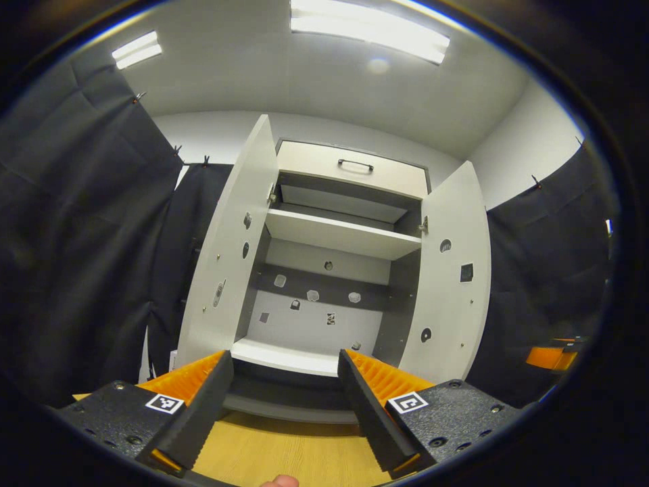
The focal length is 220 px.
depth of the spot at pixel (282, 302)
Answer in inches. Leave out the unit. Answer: 31.4
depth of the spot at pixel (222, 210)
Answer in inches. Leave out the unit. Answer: 12.1
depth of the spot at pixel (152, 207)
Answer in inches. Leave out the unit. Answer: 33.3
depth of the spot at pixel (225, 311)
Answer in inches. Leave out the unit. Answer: 15.5
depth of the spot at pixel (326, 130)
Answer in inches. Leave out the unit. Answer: 73.7
